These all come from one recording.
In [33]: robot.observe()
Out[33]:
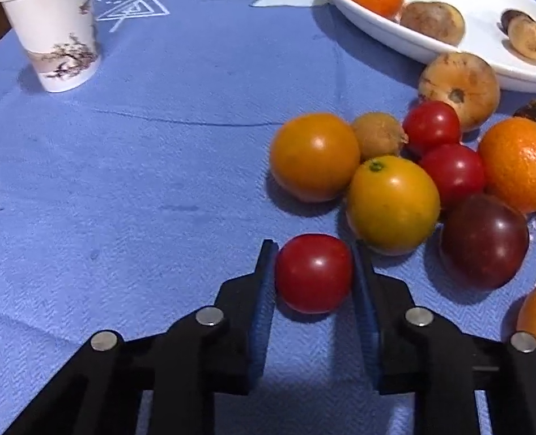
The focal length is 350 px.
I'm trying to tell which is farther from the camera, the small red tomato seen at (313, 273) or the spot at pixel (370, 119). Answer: The spot at pixel (370, 119)
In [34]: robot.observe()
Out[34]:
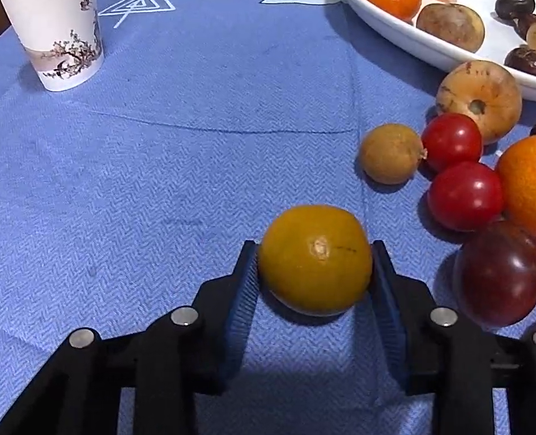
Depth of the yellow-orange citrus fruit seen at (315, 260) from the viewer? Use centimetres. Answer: Roughly 9.8 cm
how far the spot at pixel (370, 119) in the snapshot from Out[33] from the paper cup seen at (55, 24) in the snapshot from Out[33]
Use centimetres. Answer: Roughly 20.2 cm
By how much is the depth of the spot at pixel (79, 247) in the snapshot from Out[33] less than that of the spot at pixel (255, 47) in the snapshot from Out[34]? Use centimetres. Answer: 7.4 cm
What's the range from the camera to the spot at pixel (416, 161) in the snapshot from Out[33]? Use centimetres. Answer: Roughly 16.0 cm
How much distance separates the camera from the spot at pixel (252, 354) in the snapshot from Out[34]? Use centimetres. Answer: Roughly 11.7 cm
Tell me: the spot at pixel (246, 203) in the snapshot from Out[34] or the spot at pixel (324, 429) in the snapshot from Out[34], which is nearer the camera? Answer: The spot at pixel (324, 429) in the snapshot from Out[34]
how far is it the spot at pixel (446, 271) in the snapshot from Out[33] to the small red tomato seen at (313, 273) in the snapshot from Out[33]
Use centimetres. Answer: Roughly 6.3 cm
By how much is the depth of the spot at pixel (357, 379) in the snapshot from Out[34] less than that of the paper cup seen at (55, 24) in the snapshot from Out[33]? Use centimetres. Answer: 5.7 cm
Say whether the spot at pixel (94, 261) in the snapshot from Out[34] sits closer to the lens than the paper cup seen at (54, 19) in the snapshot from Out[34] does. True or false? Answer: True
